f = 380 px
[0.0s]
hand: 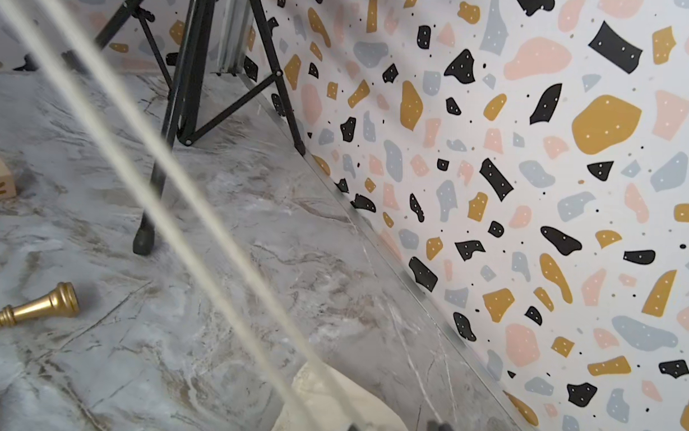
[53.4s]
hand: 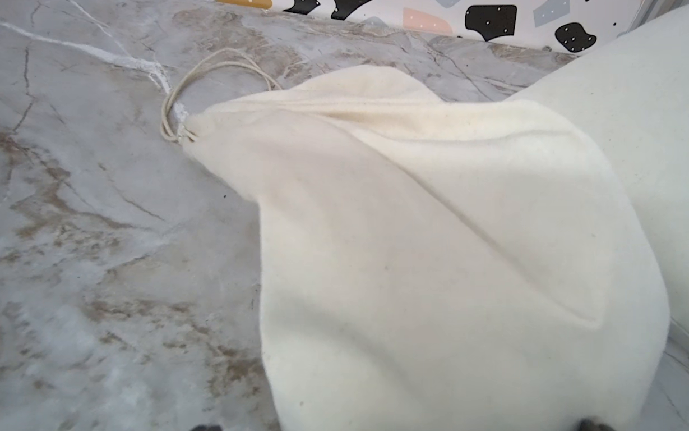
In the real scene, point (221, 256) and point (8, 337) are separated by 0.08 m, point to point.
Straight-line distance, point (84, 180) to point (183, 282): 0.09 m.
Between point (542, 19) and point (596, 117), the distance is 0.28 m.
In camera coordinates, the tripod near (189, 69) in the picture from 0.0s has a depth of 0.43 m.
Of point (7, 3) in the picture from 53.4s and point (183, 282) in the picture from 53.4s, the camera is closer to point (183, 282) in the picture from 53.4s.
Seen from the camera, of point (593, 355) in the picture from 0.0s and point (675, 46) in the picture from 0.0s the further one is point (593, 355) in the picture from 0.0s.
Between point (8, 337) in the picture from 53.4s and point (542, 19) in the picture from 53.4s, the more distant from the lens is point (542, 19) in the picture from 53.4s.
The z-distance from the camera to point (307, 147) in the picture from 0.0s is 0.70 m.
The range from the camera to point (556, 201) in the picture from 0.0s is 0.42 m.
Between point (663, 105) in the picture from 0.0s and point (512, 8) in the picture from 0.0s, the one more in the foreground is point (663, 105) in the picture from 0.0s.
